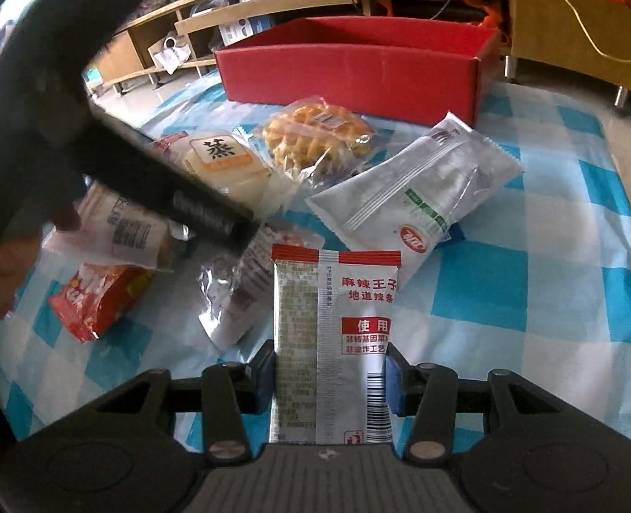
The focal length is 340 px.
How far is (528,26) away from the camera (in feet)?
1.933

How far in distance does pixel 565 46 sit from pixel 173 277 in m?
0.978

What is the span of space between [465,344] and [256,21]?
119.8 centimetres

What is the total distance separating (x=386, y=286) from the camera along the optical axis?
130 millimetres

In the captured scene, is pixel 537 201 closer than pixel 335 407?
No

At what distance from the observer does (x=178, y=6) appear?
936 mm

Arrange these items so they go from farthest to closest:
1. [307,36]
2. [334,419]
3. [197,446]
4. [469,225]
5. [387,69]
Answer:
[307,36] → [387,69] → [469,225] → [197,446] → [334,419]

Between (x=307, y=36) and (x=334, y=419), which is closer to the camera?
(x=334, y=419)

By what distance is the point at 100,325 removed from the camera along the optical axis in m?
0.197

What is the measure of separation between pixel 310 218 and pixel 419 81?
14.4cm

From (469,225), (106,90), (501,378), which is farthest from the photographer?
(106,90)

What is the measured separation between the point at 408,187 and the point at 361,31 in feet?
1.014

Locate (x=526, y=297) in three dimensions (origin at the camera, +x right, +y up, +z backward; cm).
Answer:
(11.9, -2.2, -16.6)

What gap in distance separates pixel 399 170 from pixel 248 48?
0.241 meters

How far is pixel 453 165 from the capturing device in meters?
0.186

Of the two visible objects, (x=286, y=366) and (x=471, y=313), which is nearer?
(x=286, y=366)

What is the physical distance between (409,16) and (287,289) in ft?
3.185

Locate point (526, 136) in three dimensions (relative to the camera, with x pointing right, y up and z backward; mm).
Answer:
(187, 110, -250)

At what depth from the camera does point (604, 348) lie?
5.28 inches

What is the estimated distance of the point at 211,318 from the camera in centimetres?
18.3

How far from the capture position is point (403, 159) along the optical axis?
0.622ft

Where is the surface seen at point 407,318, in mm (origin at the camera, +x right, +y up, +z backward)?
(49, -33, -176)

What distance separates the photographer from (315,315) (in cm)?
12.7
